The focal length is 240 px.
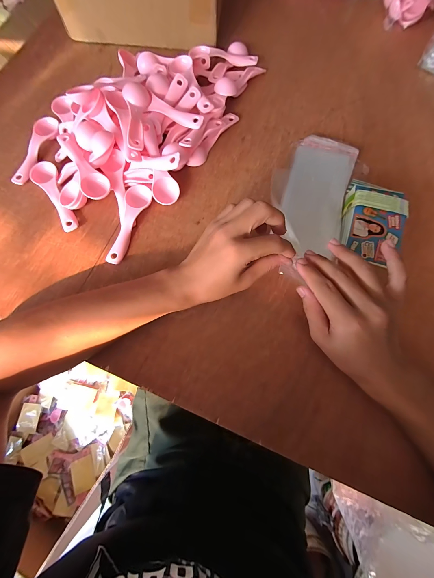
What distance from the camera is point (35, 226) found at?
1.095 ft

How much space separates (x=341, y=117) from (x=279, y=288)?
0.311 metres

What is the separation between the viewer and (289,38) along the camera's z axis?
1.423 ft

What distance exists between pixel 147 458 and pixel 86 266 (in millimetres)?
348

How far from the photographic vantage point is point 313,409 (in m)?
0.264

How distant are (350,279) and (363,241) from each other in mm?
85

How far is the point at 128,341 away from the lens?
0.936 ft

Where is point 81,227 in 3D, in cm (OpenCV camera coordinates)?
(-18.9, -8.5, 32.9)

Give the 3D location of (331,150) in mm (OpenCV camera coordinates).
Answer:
(172, -207, 352)

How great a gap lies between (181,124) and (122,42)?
0.256 metres

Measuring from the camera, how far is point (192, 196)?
0.338 metres

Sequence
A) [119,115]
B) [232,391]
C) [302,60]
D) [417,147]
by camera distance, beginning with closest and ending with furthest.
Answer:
[232,391] → [119,115] → [417,147] → [302,60]

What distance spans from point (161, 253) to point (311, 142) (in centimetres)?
28.3

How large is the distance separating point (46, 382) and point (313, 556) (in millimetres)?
1242

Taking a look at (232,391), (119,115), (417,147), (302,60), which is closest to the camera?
(232,391)

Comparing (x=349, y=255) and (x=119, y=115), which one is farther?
(x=119, y=115)

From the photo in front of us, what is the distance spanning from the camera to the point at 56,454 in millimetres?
852

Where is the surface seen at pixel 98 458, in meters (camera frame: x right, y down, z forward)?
(-0.415, 0.591, 0.824)

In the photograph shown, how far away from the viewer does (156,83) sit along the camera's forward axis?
347 millimetres

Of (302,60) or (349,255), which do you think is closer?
(349,255)

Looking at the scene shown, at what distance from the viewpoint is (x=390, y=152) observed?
36.1 centimetres

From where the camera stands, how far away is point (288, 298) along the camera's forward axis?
30.1 cm

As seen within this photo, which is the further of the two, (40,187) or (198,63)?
(198,63)
